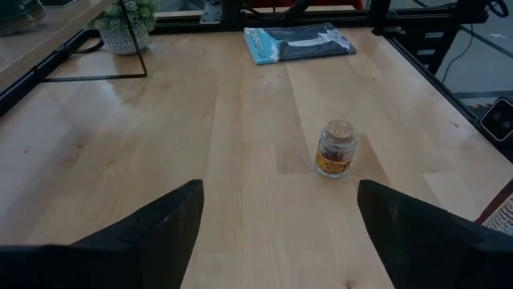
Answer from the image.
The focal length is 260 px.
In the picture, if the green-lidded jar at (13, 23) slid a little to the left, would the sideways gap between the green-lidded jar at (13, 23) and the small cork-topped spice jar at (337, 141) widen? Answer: yes
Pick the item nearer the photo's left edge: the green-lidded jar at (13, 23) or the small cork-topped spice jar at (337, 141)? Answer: the green-lidded jar
